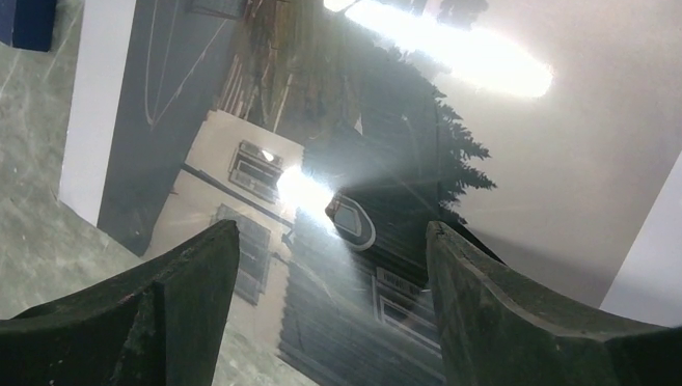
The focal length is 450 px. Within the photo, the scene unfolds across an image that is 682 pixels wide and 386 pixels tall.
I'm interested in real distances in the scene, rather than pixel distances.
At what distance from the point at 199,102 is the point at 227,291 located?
3.84 inches

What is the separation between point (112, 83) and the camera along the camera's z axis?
22.8 cm

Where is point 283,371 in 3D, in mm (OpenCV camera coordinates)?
(-25, 79, 202)

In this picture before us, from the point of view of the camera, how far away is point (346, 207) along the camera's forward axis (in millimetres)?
170

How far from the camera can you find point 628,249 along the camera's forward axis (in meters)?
0.13

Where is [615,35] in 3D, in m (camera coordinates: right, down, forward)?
(0.076, -0.044, 0.121)

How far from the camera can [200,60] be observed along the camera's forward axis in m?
0.20

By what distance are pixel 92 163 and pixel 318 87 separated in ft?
0.48

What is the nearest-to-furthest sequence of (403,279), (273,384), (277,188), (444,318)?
(444,318)
(403,279)
(277,188)
(273,384)

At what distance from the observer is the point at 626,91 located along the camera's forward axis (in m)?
0.12

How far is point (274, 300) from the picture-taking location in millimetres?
194

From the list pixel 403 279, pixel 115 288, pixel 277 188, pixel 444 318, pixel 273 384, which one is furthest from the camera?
pixel 273 384

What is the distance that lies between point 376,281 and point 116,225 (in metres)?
0.15

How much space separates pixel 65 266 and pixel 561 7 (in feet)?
0.96

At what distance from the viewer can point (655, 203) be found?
12.3 cm

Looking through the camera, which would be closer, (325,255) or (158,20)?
(325,255)

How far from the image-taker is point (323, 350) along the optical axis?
0.609ft

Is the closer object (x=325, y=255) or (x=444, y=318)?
(x=444, y=318)

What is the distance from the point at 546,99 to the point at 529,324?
0.286ft

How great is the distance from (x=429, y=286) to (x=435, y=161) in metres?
0.04

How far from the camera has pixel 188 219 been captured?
0.21 metres

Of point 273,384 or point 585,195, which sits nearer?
point 585,195

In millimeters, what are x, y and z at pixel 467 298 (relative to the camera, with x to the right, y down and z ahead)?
(27, 23, 98)
